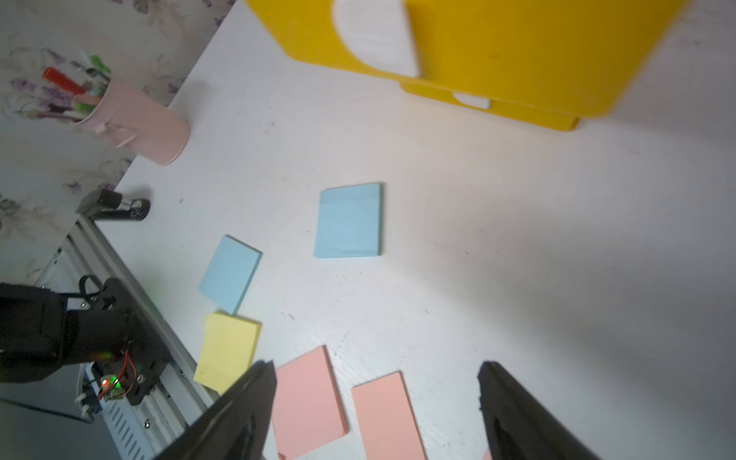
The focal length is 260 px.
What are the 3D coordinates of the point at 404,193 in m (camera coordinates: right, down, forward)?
(0.039, -0.036, 0.281)

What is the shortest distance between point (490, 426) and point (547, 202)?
0.206 m

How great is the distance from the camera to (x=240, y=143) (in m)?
0.398

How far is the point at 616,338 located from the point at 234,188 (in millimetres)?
446

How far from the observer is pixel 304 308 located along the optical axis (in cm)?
28.6

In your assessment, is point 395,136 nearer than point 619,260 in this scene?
No

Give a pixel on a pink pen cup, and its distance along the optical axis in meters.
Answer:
(135, 120), 0.386 meters

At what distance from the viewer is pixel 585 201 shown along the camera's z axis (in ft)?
0.729

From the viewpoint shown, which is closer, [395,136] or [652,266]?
[652,266]

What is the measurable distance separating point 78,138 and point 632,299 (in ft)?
2.659

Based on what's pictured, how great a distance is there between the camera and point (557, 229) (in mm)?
224

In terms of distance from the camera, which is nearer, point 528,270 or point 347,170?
point 528,270

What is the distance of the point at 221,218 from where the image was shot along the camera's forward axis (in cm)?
36.9

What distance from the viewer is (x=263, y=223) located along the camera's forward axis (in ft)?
1.114

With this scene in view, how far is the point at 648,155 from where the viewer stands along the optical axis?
215 mm

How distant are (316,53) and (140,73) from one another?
0.573 metres

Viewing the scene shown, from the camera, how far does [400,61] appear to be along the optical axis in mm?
115

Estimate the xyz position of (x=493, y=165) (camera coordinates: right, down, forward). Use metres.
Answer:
(0.123, -0.059, 0.257)
